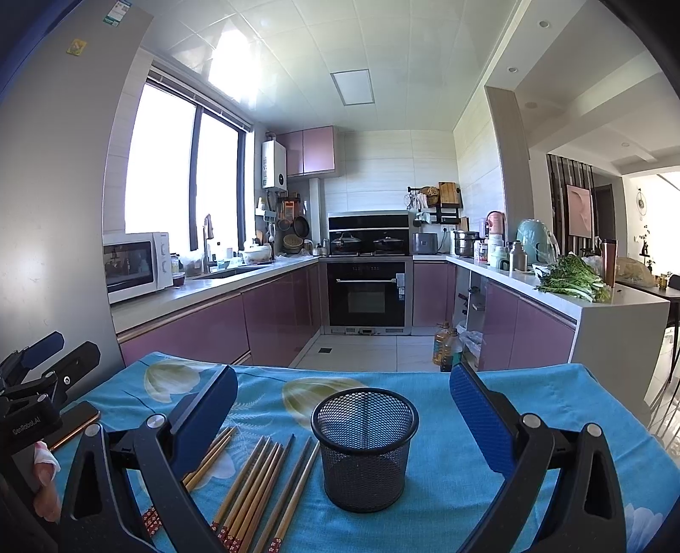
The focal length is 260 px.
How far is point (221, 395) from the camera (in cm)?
8.5
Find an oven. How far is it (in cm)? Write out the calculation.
Position in the image: (369, 292)
Opposite edges: (321, 295), (412, 295)
Span in the image = 412 − 321 = 91 px
True span ≈ 87.5 cm
Distance from the camera = focal length × true span / span in the image = 260 × 87.5 / 91 = 250.0 cm
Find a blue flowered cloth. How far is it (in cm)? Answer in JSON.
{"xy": [451, 486], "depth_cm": 19.4}
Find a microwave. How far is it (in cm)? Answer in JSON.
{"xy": [138, 263], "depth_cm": 77.0}
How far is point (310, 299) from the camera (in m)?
2.392
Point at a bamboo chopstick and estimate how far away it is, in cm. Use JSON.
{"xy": [293, 498], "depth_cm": 19.7}
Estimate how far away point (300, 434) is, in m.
0.300
